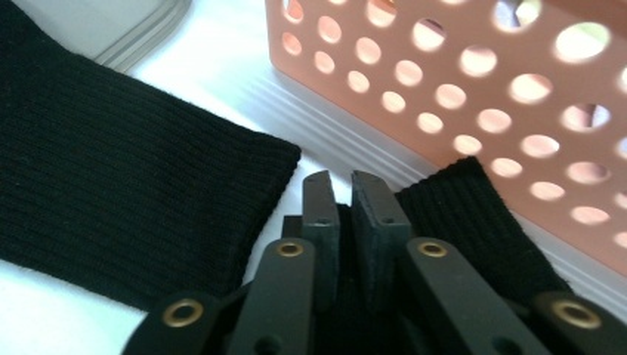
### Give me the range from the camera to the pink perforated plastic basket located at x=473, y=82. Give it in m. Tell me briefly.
Around 0.091 m.

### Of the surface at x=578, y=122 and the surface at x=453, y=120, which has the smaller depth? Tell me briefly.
The surface at x=578, y=122, by the look of it.

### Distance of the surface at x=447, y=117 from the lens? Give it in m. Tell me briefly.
The camera is 0.107 m from the surface at x=447, y=117.

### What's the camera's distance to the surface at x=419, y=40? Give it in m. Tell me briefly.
The depth is 0.090 m.

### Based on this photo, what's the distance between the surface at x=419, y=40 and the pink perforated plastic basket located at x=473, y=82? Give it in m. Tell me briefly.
They're about 0.020 m apart.

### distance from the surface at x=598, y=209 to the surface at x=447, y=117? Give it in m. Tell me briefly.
roughly 0.055 m

